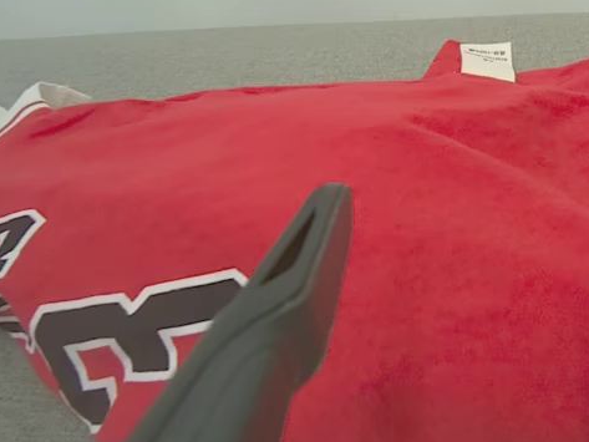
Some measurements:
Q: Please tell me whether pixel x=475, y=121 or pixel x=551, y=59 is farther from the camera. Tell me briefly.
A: Looks like pixel x=551, y=59.
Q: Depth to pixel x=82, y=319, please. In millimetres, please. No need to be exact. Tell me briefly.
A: The depth is 216 millimetres.
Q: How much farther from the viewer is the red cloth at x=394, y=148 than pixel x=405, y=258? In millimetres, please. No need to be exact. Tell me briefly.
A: 29 millimetres, approximately.
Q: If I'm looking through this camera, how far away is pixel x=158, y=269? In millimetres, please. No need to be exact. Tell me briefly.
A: Estimated at 210 millimetres.
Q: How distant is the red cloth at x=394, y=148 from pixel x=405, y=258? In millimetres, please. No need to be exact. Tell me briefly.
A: 45 millimetres
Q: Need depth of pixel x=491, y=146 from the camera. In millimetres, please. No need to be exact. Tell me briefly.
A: Estimated at 217 millimetres.
